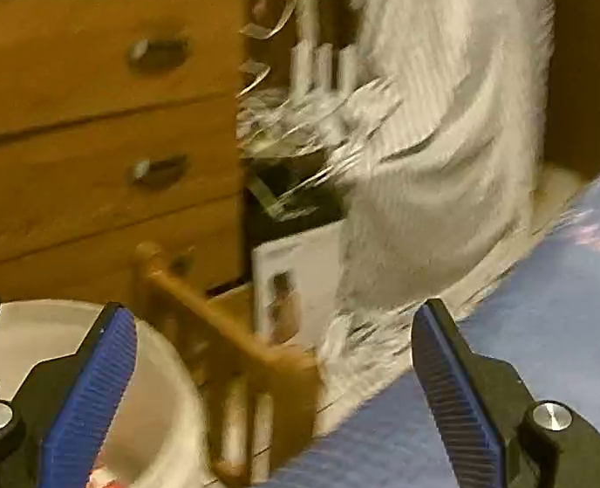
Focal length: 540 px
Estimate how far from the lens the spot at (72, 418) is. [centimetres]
The depth is 8.4 centimetres.
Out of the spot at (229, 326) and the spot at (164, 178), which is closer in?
The spot at (229, 326) is closer.
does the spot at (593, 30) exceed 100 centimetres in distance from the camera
Yes.
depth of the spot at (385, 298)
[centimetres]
Maybe 128.1 centimetres.
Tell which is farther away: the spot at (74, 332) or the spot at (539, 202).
The farther one is the spot at (539, 202).
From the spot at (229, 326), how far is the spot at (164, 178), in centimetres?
Just about 46.8 centimetres.
